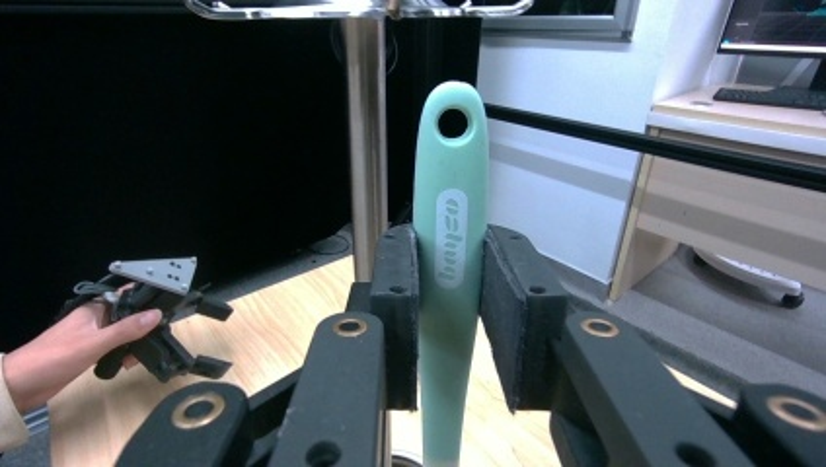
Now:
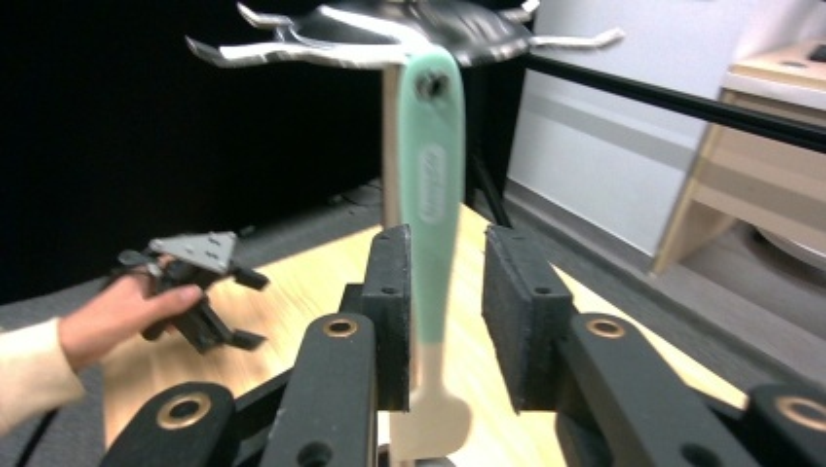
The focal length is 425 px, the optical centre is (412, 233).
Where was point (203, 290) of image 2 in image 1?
[164, 316]
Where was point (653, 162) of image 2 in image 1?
[597, 195]
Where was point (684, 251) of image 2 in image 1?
[635, 278]
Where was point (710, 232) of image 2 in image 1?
[656, 259]
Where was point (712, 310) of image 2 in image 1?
[667, 331]
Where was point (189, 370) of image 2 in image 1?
[149, 408]
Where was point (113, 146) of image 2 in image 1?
[62, 201]
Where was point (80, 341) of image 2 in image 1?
[27, 374]
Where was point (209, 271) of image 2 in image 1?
[171, 292]
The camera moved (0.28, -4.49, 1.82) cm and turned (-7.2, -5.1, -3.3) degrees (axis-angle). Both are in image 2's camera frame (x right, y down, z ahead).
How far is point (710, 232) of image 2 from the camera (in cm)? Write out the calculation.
Same point in image 1: (656, 259)
Lens distortion: small
With the camera's turn undone = (656, 259) rotated by (7.2, 5.1, 3.3) degrees = (708, 221)
Shift in y = 221 - 232 = -11 px
Pixels from centre = 221 - 233 = -12 px
Depth = (focal length * move down - pixels from centre * move ahead) / shift = (425 * (-4.49) - (-12) * 1.82) / (-11) = (-1908.25 - (-21.84)) / (-11) = -1886.41 / (-11) = 171.5 cm
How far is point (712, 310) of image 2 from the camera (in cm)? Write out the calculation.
Same point in image 1: (667, 331)
Lens distortion: small
With the camera's turn undone = (667, 331) rotated by (7.2, 5.1, 3.3) degrees = (710, 296)
Shift in y = 296 - 310 = -14 px
Pixels from centre = 296 - 233 = 63 px
Depth = (focal length * move down - pixels from centre * move ahead) / shift = (425 * (-4.49) - 63 * 1.82) / (-14) = (-1908.25 - 114.66) / (-14) = -2022.91 / (-14) = 144.5 cm
